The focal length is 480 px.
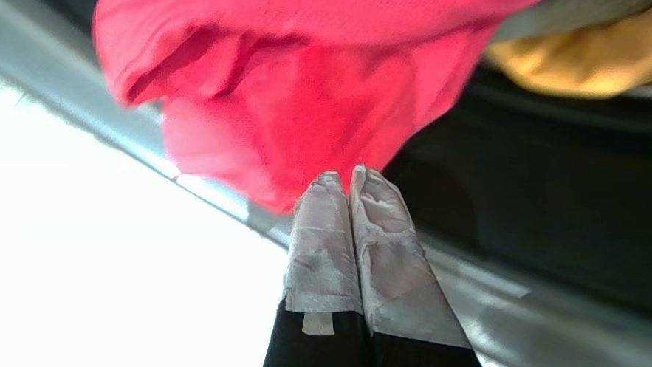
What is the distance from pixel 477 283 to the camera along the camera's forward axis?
0.25 meters

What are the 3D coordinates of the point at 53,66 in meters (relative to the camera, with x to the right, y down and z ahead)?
(-0.150, -0.064, 0.259)

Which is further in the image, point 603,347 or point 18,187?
point 18,187

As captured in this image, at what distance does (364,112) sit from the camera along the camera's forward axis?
0.583 feet

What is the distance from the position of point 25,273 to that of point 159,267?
16.1 centimetres

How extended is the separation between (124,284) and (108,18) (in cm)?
45.8

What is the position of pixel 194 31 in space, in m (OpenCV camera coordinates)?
(-0.045, -0.052, 0.165)

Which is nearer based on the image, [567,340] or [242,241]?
[567,340]

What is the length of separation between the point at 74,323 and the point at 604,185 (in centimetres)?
56.8

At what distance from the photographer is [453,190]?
0.734 feet

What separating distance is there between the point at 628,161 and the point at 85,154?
571 mm

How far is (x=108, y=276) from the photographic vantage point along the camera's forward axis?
56.2cm

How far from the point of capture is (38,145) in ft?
1.91

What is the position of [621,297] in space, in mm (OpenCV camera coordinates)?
(118, 46, 193)

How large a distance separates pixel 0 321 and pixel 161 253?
206mm

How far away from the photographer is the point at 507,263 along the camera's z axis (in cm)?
21.4

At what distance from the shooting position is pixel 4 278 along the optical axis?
1.820ft

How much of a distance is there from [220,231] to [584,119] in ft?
1.47

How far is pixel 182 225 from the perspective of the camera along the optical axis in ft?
1.89

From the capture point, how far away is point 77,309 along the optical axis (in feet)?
1.82
